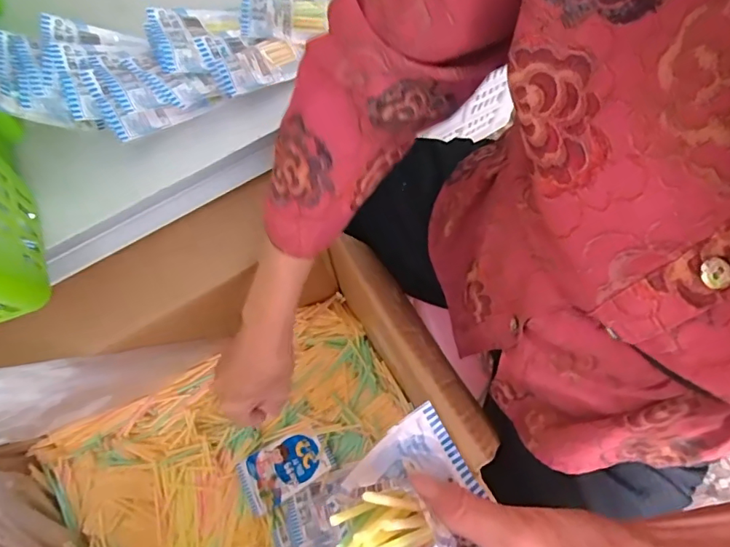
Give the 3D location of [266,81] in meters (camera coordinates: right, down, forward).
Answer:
(-0.084, -0.163, 0.429)

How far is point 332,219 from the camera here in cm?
38.2

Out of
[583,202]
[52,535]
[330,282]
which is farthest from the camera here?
[330,282]

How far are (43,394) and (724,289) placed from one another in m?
0.503

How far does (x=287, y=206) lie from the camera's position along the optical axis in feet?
1.226

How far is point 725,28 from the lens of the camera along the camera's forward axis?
0.177 meters

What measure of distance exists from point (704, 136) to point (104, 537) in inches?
25.26

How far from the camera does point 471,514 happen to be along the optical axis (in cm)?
24.2

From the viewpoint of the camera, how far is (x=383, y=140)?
36.2 cm

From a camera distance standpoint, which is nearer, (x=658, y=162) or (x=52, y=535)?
(x=658, y=162)

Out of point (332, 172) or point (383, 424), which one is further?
point (383, 424)

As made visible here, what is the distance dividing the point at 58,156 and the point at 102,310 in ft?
0.456

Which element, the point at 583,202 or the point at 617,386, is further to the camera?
the point at 617,386

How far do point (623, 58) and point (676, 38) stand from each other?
0.077 ft

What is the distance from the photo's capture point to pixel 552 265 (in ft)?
1.032

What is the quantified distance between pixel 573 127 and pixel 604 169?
0.99 inches

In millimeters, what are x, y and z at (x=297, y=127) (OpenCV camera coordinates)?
(-46, -100, 343)

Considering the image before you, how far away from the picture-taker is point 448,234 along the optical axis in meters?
0.478

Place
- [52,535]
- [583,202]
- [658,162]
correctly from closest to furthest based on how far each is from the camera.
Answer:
[658,162] → [583,202] → [52,535]

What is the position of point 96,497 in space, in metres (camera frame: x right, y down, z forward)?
(-0.296, 0.247, 0.556)

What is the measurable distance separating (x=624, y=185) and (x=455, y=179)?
0.917ft

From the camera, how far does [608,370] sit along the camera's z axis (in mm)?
337

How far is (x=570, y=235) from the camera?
0.274 metres
